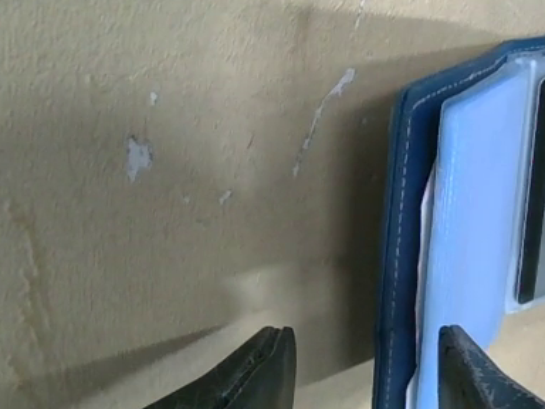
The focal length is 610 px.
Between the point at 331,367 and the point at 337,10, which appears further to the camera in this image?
the point at 331,367

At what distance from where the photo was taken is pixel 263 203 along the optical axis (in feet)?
0.502

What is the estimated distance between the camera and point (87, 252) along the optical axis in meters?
0.134

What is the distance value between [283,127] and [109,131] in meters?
0.040

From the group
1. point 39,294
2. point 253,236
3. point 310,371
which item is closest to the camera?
point 39,294

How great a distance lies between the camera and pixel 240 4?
135 mm

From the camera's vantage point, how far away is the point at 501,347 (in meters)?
0.238

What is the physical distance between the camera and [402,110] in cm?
14.7

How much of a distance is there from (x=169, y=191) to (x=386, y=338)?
67mm

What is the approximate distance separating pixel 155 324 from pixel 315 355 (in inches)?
2.10

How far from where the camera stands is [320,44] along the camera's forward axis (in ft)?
0.486

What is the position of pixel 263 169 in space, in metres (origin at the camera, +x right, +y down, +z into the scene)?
(-0.002, -0.008, 0.150)

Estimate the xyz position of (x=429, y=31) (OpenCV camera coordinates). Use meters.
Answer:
(0.043, -0.047, 0.164)

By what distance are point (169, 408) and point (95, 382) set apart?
5.6cm

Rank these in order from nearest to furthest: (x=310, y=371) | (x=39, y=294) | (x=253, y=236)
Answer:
(x=39, y=294) → (x=253, y=236) → (x=310, y=371)

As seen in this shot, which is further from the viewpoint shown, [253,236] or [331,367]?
[331,367]

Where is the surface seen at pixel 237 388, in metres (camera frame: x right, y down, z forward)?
(-0.005, 0.030, 0.101)

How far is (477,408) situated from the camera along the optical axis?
0.282 feet

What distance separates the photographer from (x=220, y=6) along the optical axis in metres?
0.133

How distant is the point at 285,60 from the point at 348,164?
0.034 meters

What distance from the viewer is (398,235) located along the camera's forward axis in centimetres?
15.1
